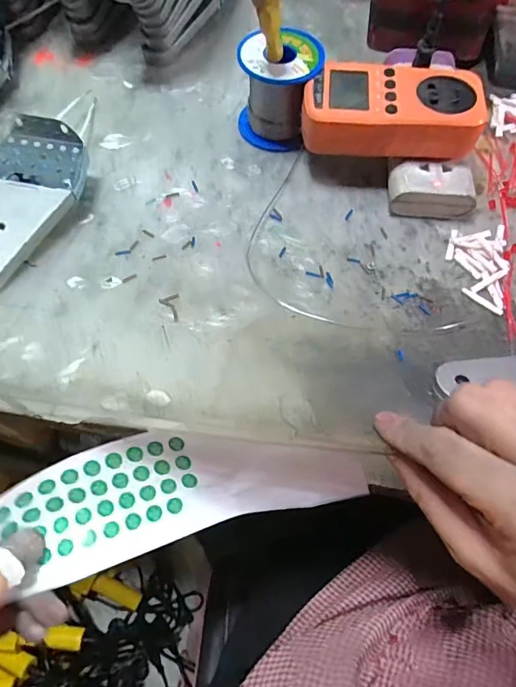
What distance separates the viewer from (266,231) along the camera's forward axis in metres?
0.349

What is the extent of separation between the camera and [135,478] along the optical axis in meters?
0.280

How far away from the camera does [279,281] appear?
320 mm

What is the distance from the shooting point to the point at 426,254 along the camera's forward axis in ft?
1.134

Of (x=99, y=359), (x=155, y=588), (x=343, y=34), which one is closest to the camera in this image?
(x=99, y=359)

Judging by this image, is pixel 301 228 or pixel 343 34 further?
pixel 343 34

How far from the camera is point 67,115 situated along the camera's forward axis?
0.394 m

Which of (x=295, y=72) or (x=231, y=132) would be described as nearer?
(x=295, y=72)

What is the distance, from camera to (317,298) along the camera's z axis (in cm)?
31.4

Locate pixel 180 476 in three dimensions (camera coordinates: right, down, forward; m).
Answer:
(-0.048, 0.082, 0.283)

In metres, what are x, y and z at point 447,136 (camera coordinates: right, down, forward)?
(0.136, -0.149, 0.332)

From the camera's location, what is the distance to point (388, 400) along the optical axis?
0.829 feet

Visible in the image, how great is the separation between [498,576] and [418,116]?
287 millimetres

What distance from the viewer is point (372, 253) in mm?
343

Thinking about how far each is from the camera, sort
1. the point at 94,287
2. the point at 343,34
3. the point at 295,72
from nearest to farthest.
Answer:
the point at 94,287 → the point at 295,72 → the point at 343,34

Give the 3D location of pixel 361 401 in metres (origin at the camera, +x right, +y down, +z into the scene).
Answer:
(0.056, 0.031, 0.248)

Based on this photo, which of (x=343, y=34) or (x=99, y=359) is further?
(x=343, y=34)

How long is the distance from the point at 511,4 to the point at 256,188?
35.9 centimetres

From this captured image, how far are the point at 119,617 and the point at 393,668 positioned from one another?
0.758m

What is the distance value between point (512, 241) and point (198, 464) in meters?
0.286

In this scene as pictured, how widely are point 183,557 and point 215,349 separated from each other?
2.697ft

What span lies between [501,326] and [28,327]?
30.6 cm

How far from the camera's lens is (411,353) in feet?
0.944
